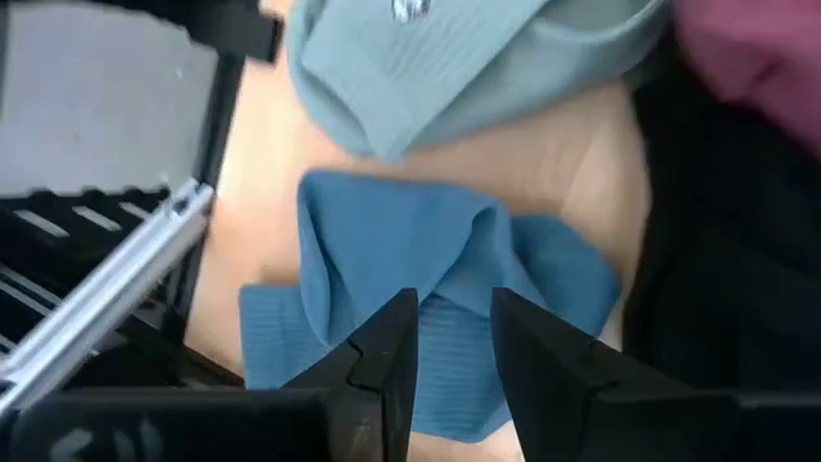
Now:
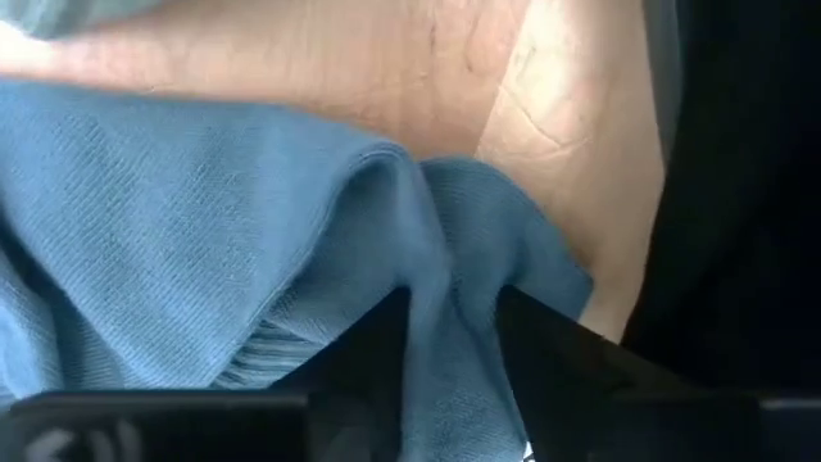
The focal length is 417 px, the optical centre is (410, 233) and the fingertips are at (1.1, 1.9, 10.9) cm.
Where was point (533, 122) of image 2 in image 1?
[588, 204]
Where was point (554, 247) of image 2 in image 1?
[598, 267]
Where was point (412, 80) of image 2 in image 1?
[526, 180]
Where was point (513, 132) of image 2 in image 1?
[578, 208]
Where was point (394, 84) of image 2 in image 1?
[518, 181]
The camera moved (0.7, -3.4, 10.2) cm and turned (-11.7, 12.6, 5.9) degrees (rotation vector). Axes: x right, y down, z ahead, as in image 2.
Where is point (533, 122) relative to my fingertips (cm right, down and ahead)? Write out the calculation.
Match in image 1: (588, 204)
Lens distortion: small
With the camera's turn undone = (588, 204) rotated by (11.7, -12.6, -5.9) degrees = (484, 107)
Shift in x = 484 - 533 = -49 px
Pixels from centre = 484 - 410 = 74 px
Depth = (focal length · move right - pixels from centre · move ahead) / shift = (417 · 0.7 - 74 · 10.2) / (-49) = (291.9 - 754.8) / (-49) = -462.9 / (-49) = 9.4 cm
Right of the camera = (x - centre x) · depth / focal length = (533 - 410) · 9.4 / 417 = 2.8 cm
Down from the camera = (y - centre y) · depth / focal length = (122 - 233) · 9.4 / 417 = -2.5 cm
From the fingertips = (right, down, depth) - fingertips = (2.8, -2.5, 9.4) - (1.1, 1.9, 10.9) = (1.7, -4.4, -1.5) cm
Is that point where the fingertips would close? no
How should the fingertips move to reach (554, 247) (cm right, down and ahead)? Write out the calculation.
Match in image 1: (598, 267)
Lens distortion: small
With the camera's turn undone = (598, 267) rotated by (11.7, -12.6, -5.9) degrees = (495, 168)
Shift in y = 168 - 247 = -79 px
Pixels from centre = 168 - 233 = -65 px
Depth = (focal length · move down - pixels from centre · move ahead) / shift = (417 · (-3.4) - (-65) · 10.2) / (-79) = (-1417.8 - (-663)) / (-79) = -754.8 / (-79) = 9.6 cm
Right of the camera = (x - centre x) · depth / focal length = (554 - 410) · 9.6 / 417 = 3.3 cm
Down from the camera = (y - centre y) · depth / focal length = (247 - 233) · 9.6 / 417 = 0.3 cm
From the fingertips = (right, down, depth) - fingertips = (3.3, 0.3, 9.6) - (1.1, 1.9, 10.9) = (2.2, -1.6, -1.3) cm
Is that point where the fingertips would close? no
